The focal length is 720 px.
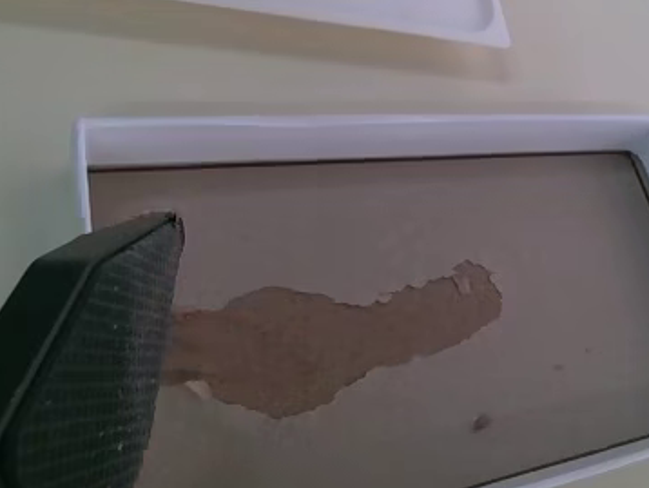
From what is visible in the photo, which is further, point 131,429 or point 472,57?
point 472,57

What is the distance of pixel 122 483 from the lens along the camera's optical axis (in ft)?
0.26

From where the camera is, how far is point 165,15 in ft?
0.66

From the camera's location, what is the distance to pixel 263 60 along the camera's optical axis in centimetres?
20.6

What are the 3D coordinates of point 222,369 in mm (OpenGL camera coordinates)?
(-23, -28, -165)

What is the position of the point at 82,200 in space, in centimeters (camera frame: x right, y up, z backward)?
(-5.2, 1.0, -15.6)

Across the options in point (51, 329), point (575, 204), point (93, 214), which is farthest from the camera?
point (575, 204)

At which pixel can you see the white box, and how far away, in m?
(394,318), 0.187 m

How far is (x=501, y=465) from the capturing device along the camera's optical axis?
0.18 meters

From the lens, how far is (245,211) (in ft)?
0.60

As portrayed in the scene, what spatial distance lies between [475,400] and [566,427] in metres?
0.03

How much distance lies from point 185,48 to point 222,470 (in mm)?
112

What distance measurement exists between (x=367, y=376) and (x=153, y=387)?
0.311 feet

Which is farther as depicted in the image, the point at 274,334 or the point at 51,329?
the point at 274,334

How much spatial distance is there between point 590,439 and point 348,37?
138 mm

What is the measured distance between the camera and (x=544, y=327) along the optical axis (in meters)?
0.20

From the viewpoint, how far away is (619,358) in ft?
0.68

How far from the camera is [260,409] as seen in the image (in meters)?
0.17
